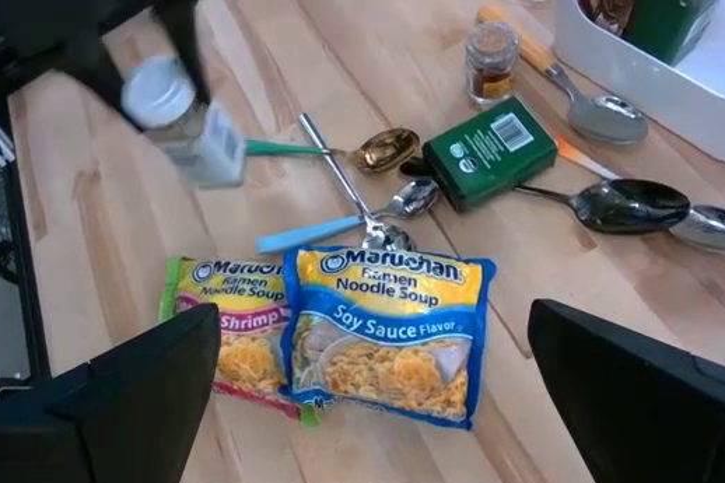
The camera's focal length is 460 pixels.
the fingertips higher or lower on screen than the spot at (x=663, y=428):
Higher.
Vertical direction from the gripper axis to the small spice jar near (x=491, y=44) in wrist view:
Up.
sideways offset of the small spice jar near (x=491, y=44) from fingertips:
10.1 cm right.
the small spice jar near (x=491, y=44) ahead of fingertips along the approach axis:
27.6 cm.
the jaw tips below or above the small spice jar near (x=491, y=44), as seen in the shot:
Below.
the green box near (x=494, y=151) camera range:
33.5 cm.
